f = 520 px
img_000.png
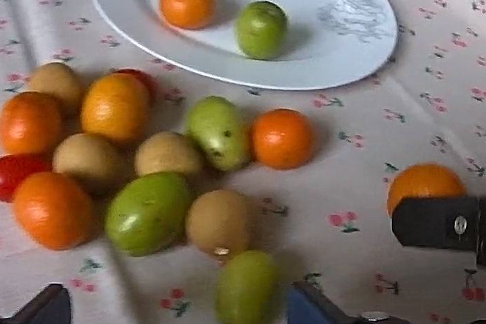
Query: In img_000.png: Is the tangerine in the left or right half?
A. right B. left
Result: B
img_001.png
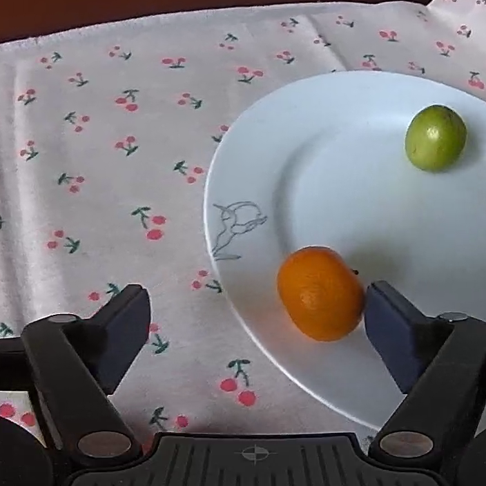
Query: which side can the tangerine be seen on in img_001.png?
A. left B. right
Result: B
